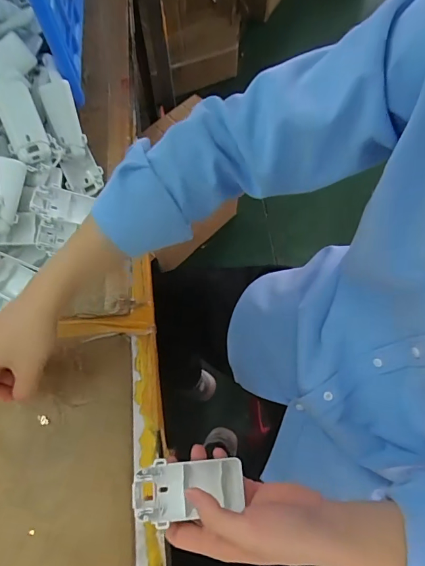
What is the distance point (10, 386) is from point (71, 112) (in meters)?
0.337

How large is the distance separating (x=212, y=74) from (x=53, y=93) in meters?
1.248

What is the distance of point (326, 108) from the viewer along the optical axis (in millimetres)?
293

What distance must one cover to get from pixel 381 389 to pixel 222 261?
0.859m

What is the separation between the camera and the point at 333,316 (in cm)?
48.2

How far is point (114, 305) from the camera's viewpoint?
0.464 meters

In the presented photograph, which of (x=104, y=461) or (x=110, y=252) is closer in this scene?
(x=110, y=252)

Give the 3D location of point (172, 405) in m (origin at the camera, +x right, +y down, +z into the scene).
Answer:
(-0.106, 0.323, 1.007)

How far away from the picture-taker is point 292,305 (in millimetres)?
536

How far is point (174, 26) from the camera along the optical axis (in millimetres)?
1153

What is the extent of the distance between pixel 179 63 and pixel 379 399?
131.3 cm

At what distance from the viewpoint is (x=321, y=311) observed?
493mm

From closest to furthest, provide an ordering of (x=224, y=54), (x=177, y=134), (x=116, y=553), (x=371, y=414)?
(x=177, y=134)
(x=116, y=553)
(x=371, y=414)
(x=224, y=54)

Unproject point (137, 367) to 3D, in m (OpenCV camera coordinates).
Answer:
(-0.089, 0.100, 0.450)

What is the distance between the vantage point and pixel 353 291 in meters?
0.463

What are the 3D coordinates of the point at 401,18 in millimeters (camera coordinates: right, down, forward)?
(127, -178, 275)

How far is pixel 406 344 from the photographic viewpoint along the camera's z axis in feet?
1.314

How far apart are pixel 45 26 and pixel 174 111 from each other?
69.4 cm

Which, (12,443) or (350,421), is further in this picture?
(350,421)

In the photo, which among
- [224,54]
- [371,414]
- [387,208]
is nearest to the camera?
[387,208]

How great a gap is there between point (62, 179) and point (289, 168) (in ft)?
1.053

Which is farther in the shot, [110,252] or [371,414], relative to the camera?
[371,414]

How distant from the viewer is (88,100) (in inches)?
21.89
